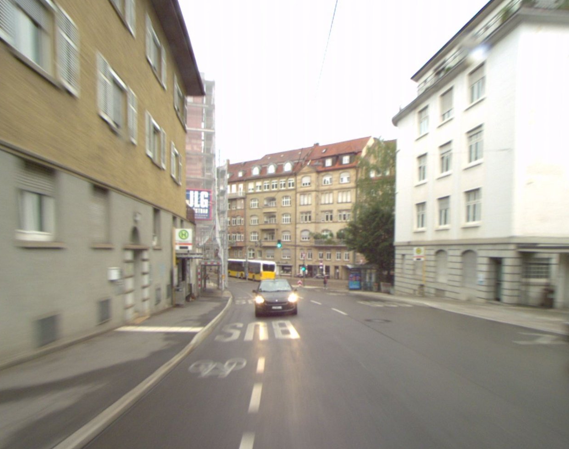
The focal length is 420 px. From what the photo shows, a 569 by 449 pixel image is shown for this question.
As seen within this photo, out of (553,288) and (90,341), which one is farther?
(553,288)

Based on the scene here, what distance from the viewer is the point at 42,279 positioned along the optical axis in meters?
7.60

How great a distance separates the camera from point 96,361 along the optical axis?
24.8 feet

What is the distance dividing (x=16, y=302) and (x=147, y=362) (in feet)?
7.88

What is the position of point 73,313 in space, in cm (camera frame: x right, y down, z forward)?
(-439, 190, 867)

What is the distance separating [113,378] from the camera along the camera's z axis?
648 cm

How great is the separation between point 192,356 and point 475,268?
1924 cm

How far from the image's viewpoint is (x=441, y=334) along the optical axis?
1083cm

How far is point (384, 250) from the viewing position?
40242mm

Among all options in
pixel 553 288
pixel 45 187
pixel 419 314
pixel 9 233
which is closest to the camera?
pixel 9 233

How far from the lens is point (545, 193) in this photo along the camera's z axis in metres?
19.9

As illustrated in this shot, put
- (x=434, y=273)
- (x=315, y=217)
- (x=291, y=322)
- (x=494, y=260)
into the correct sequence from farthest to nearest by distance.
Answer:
(x=315, y=217) → (x=434, y=273) → (x=494, y=260) → (x=291, y=322)

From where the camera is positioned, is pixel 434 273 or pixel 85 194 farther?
pixel 434 273

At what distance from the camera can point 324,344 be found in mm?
9662

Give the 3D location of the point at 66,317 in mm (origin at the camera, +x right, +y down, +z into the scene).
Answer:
(-4346, 1878, 8279)

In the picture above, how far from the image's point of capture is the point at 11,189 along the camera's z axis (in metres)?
6.96

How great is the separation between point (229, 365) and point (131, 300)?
5446mm

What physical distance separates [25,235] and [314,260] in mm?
72022

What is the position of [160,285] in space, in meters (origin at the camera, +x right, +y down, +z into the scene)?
(-4.75, 2.42, 16.03)

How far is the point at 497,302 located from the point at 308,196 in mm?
60242

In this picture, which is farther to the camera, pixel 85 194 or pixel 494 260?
pixel 494 260

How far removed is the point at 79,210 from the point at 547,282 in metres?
20.3

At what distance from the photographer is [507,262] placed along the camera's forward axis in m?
20.1
